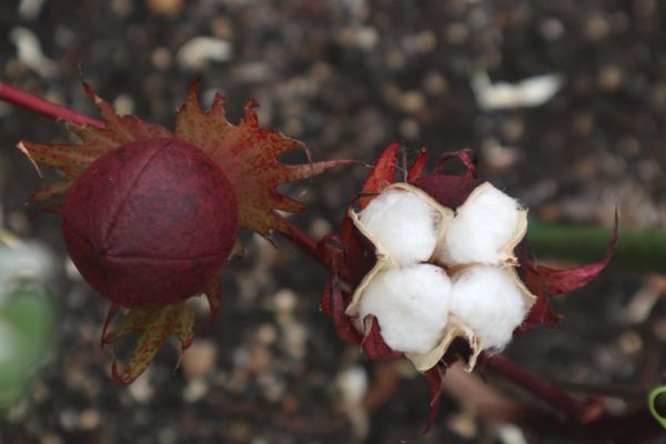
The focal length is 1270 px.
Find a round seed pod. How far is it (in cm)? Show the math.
Pixel: (151, 222)
Edge pixels: (76, 262), (229, 182)
Size in pixels = sqrt((229 - 76)^2 + (262 - 182)^2) = 173 px
Real size: about 4.0 cm
Distance from the camera = focal length * real size / size in pixels = 1270 * 4.0 / 173 = 29.4 cm
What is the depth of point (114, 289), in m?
0.293
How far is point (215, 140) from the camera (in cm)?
31.6
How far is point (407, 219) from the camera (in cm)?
28.6
